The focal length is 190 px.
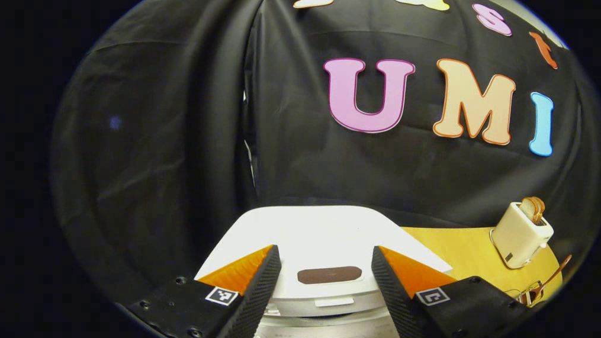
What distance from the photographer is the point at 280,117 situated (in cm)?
53.4

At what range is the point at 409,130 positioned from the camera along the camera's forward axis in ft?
1.392

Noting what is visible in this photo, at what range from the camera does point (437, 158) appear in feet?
1.397

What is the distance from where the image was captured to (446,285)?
2.25 inches

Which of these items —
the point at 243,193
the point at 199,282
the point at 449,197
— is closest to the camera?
the point at 199,282

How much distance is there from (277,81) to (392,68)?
324 millimetres

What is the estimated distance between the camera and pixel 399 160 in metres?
0.464

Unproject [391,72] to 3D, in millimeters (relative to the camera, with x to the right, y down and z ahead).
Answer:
(219, -277, 376)

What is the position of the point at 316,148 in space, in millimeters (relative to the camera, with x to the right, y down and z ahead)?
(44, -66, 527)

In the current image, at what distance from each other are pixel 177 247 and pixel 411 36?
867mm

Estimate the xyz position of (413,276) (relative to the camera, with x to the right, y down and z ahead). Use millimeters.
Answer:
(65, 75, 83)

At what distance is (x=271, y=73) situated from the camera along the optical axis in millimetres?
493

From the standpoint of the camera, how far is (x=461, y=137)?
38.2 centimetres

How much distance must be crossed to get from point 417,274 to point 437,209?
54.5 cm

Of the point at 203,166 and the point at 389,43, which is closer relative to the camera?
the point at 389,43

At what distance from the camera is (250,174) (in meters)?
0.604

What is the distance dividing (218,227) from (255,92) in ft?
1.589

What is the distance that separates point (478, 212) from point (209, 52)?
1.014 meters

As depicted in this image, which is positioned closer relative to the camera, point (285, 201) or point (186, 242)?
point (186, 242)

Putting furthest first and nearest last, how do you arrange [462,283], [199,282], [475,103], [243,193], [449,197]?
[243,193] → [449,197] → [475,103] → [199,282] → [462,283]

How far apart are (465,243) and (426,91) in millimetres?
603

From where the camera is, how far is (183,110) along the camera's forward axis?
0.400m

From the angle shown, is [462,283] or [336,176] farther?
[336,176]
